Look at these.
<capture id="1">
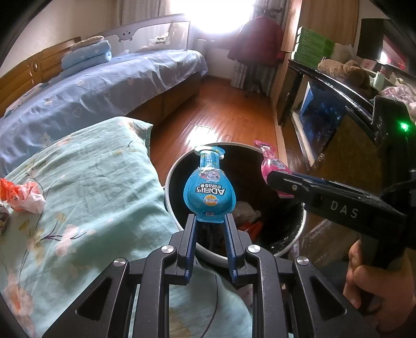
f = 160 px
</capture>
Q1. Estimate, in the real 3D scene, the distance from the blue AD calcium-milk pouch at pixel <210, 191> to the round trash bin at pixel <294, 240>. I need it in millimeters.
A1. 126

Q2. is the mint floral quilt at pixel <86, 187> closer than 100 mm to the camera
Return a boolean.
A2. false

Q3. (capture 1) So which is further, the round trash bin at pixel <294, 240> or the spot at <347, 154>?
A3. spot at <347, 154>

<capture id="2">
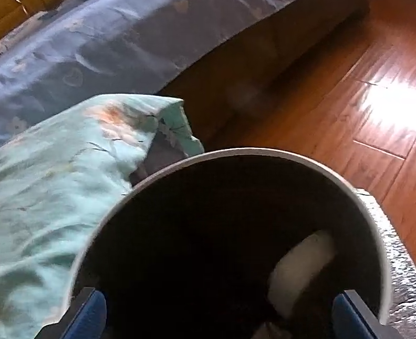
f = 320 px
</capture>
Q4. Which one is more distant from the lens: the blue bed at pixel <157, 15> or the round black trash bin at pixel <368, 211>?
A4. blue bed

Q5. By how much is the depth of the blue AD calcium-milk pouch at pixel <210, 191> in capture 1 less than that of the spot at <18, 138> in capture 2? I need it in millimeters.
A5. 259

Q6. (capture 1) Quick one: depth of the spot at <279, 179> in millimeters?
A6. 148

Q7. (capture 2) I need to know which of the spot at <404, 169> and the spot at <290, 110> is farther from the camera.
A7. spot at <290, 110>

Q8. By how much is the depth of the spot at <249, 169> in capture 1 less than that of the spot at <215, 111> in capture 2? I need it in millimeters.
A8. 608

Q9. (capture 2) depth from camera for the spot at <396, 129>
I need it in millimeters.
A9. 800

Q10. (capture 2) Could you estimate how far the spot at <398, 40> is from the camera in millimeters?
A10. 1116

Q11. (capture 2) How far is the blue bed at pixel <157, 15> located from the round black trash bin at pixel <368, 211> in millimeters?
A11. 659

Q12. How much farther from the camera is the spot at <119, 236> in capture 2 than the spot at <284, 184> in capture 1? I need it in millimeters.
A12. 93

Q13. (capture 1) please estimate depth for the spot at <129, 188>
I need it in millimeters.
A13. 165

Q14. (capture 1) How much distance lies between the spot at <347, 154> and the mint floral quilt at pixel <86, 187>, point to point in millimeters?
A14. 532

